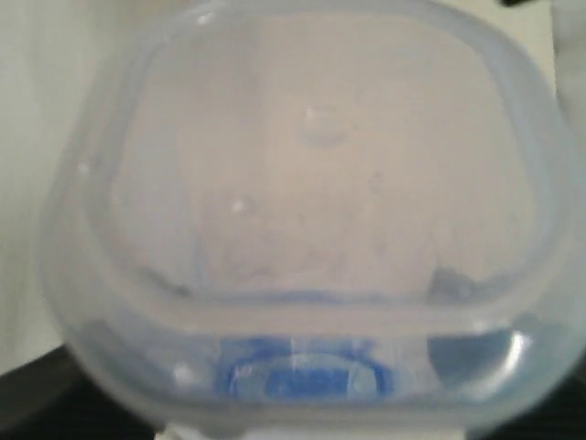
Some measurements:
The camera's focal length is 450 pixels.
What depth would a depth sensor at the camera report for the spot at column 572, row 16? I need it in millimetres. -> 464 mm
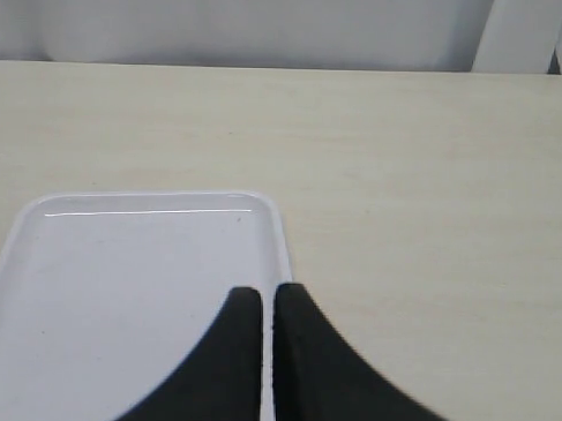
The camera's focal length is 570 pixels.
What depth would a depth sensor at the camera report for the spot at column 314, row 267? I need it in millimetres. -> 412 mm
